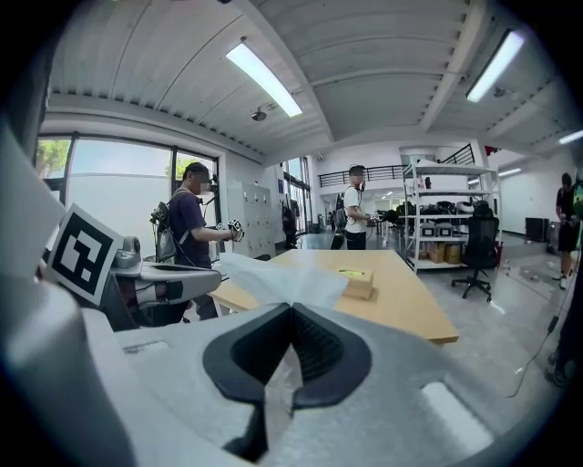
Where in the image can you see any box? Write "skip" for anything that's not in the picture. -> (356, 280)
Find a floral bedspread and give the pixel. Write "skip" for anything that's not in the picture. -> skip
